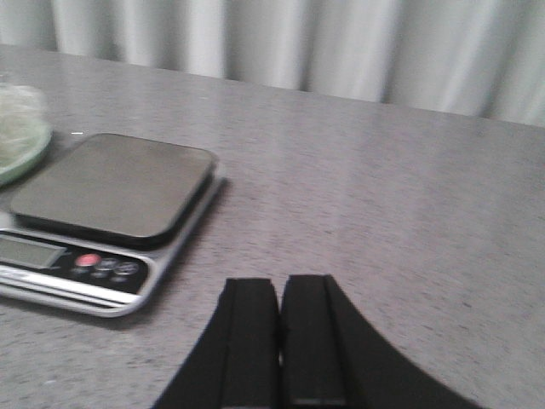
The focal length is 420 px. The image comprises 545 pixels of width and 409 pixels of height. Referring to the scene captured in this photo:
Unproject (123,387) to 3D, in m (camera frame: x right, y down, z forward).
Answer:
(-0.085, 0.112, 0.247)

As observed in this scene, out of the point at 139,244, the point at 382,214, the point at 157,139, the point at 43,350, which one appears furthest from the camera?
the point at 157,139

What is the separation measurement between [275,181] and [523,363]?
266mm

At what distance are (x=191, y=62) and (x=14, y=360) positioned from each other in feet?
1.854

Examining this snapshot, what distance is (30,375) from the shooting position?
0.248 meters

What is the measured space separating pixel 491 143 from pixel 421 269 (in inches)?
12.31

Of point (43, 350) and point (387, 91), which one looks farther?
point (387, 91)

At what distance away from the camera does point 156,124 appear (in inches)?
21.28

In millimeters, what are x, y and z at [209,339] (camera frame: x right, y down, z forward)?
(-12, 29, 85)

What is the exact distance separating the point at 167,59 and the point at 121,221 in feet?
1.615

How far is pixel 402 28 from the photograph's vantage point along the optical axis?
633 mm

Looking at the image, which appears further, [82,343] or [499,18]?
[499,18]

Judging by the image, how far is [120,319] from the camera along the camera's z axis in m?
0.287

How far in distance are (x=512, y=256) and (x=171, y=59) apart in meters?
0.604

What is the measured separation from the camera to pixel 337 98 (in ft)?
2.214

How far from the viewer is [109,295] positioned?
0.911 ft

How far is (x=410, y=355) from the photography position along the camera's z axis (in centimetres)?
28.1

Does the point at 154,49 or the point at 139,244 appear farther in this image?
the point at 154,49

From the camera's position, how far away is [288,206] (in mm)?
413

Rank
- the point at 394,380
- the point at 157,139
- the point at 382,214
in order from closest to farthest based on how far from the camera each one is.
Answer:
the point at 394,380, the point at 382,214, the point at 157,139

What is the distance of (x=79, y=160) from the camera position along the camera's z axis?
38.5 cm

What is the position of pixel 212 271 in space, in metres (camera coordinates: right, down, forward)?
(-0.045, 0.061, 0.331)

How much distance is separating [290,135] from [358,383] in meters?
0.489
